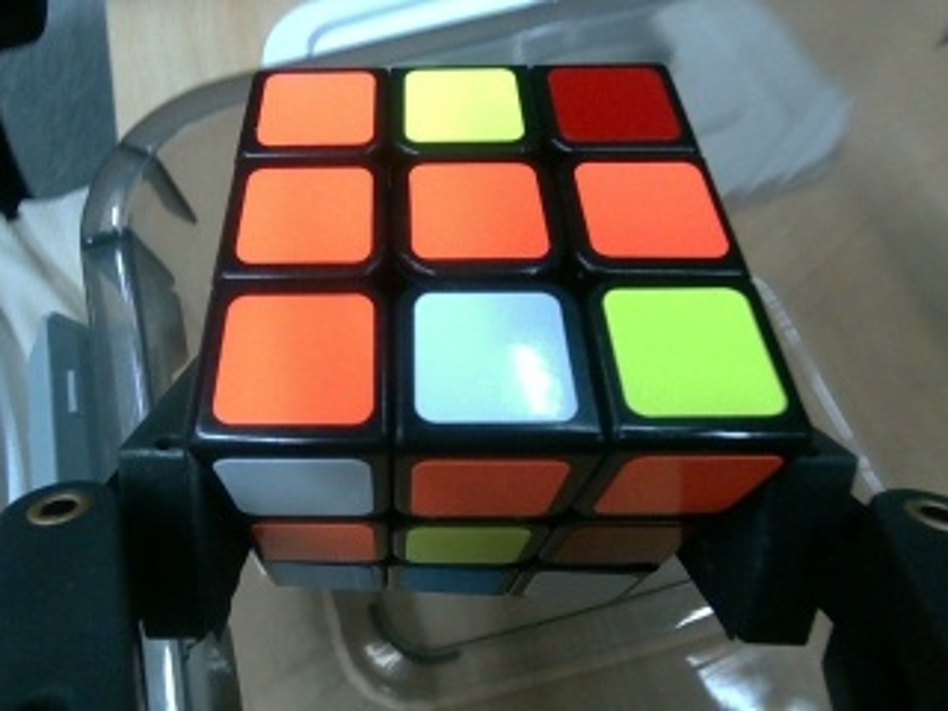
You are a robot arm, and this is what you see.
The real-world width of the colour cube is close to 0.062 m.
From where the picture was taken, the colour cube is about 0.067 m away.
